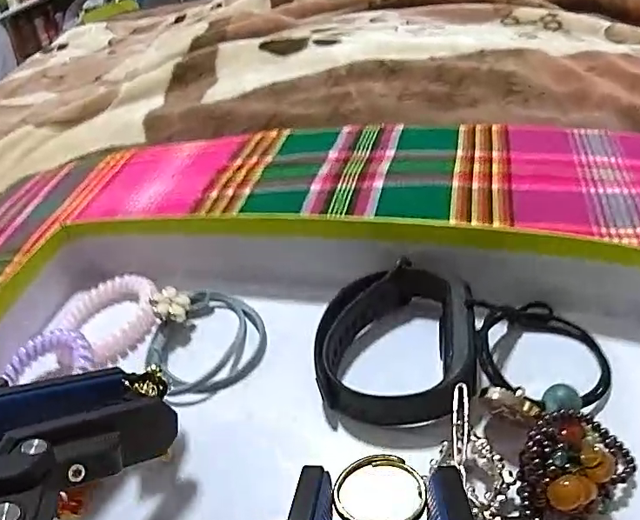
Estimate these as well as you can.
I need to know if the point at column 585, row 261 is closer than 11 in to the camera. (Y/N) Y.
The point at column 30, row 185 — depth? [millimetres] 411 mm.
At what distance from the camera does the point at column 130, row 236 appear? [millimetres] 246 mm.
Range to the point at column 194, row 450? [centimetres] 16.9 cm.
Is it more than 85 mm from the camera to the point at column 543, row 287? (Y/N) Y.
